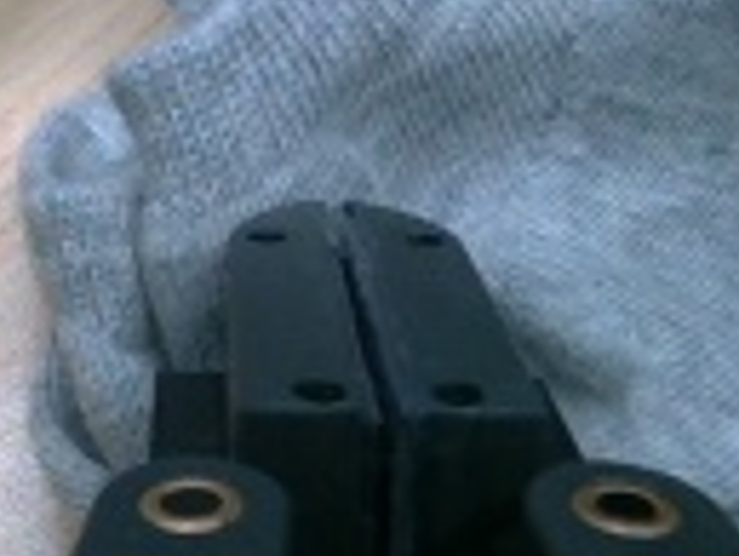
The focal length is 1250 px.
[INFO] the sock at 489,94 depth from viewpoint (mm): 117
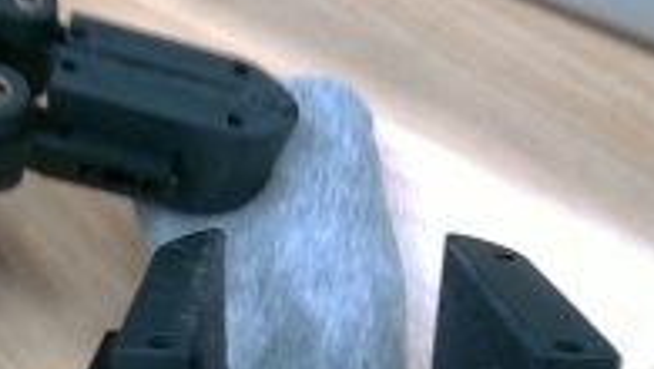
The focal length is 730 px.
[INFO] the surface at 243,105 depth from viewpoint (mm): 126
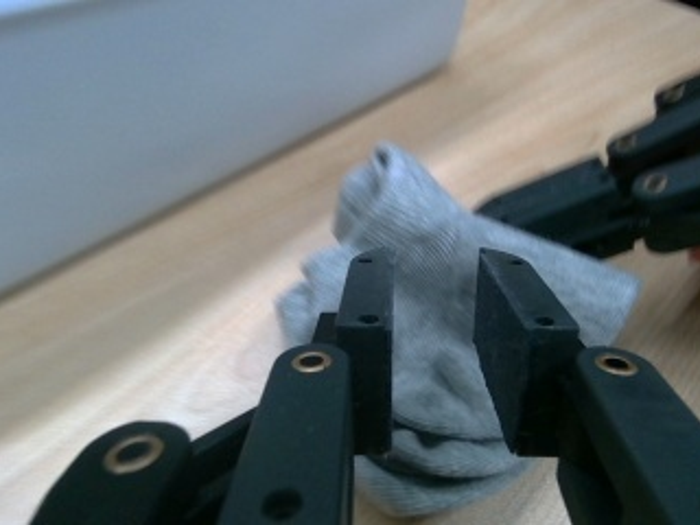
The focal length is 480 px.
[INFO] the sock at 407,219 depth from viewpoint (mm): 106
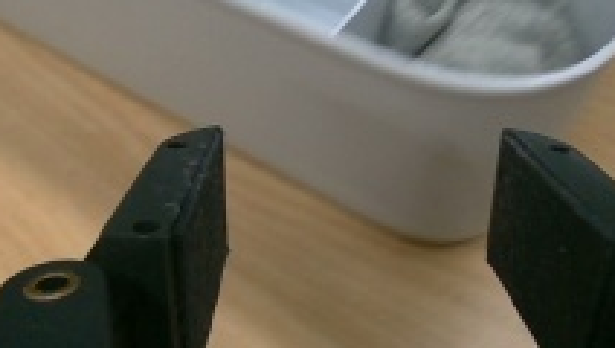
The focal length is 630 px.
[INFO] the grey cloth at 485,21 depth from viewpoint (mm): 178
